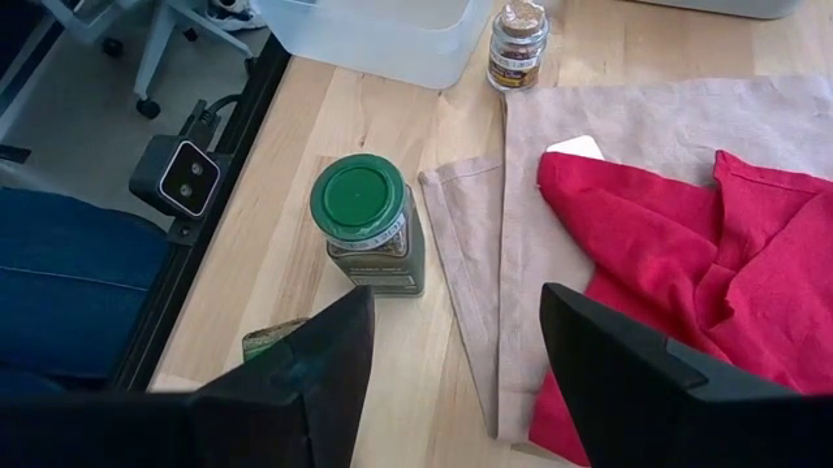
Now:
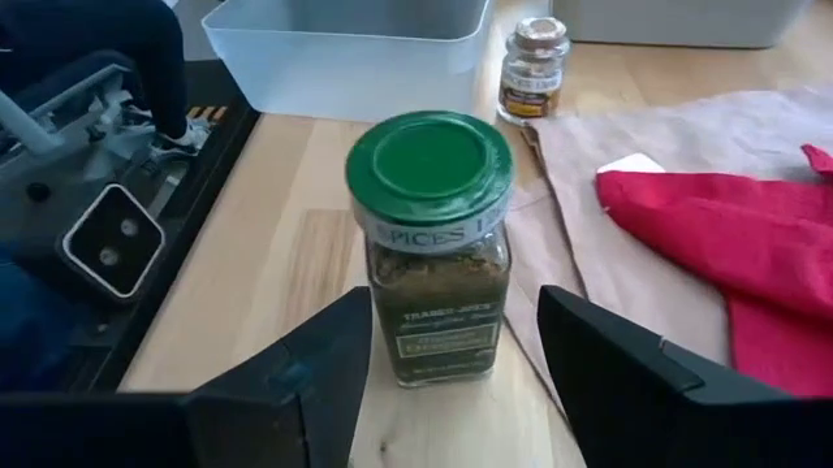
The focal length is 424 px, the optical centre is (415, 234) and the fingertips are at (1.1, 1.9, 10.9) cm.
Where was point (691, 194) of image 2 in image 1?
[605, 184]
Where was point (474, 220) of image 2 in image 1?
[381, 235]
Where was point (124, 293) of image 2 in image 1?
[196, 213]
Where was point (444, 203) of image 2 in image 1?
[363, 228]
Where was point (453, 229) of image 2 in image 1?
[364, 243]
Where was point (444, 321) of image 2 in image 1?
[375, 273]
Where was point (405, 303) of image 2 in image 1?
[350, 264]
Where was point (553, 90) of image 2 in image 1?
[530, 68]
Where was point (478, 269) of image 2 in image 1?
[387, 253]
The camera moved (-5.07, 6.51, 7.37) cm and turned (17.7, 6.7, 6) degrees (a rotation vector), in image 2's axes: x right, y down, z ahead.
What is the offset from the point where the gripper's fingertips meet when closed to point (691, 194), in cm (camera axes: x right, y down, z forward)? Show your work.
In image 1: (605, 184)
Lens distortion: small
With the camera's turn undone = (605, 184) rotated by (-17.7, -6.7, -6) degrees = (550, 299)
Parallax in x = 550 - 691 = -141 px
Pixels from centre = 550 - 415 = 135 px
Depth = (focal length * move right - pixels from centre * move ahead) / parallax = (424 * (-5.07) - 135 * 7.37) / (-141) = (-2149.68 - 994.95) / (-141) = -3144.63 / (-141) = 22.3 cm
Right of the camera ≈ 14.7 cm
Down from the camera ≈ -2.1 cm
From the fingertips = (right, down, depth) - fingertips = (14.7, -2.1, 22.3) - (1.1, 1.9, 10.9) = (13.6, -4.0, 11.4) cm
If I closed now, would that point be between the fingertips? no
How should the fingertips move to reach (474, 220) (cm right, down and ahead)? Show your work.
In image 1: (381, 235)
Lens distortion: small
With the camera's turn undone = (381, 235) rotated by (-17.7, -6.7, -6) degrees = (334, 378)
Parallax in y = 378 - 220 = 158 px
Pixels from centre = 378 - 234 = 144 px
Depth = (focal length * move down - pixels from centre * move ahead) / parallax = (424 * 6.51 - 144 * 7.37) / 158 = (2760.24 - 1061.28) / 158 = 1698.96 / 158 = 10.8 cm
Right of the camera = (x - centre x) * depth / focal length = (474 - 415) * 10.8 / 424 = 1.5 cm
Down from the camera = (y - centre y) * depth / focal length = (220 - 234) * 10.8 / 424 = -0.4 cm
From the fingertips = (right, down, depth) - fingertips = (1.5, -0.4, 10.8) - (1.1, 1.9, 10.9) = (0.4, -2.3, -0.1) cm
If I closed now, would that point be between the fingertips? no
